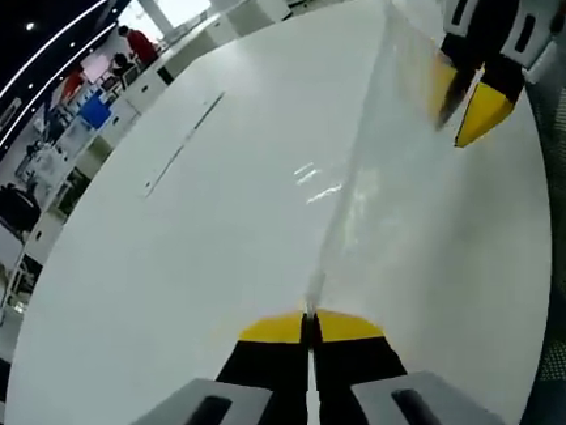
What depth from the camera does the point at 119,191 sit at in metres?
0.609

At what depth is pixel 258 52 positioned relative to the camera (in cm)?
66.9

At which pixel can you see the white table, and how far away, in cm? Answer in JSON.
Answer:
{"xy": [205, 247], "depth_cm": 32.0}

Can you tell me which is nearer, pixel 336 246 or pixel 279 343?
pixel 279 343

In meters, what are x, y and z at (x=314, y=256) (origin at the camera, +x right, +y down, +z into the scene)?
(0.027, 0.039, 0.240)

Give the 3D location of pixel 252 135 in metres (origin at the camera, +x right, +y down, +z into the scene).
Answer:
(-0.047, -0.117, 0.410)

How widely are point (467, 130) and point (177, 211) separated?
1.257 feet

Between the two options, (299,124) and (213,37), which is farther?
(213,37)

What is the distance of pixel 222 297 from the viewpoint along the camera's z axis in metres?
0.266

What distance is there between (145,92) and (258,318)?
2.504 m

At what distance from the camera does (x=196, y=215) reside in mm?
367

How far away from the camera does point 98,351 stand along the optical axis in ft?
1.057

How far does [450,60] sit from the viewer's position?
5.49 inches

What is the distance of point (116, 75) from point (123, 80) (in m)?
0.292

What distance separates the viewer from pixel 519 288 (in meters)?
0.133

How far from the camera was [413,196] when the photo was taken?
0.717 feet

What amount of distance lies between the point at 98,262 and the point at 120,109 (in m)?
2.030
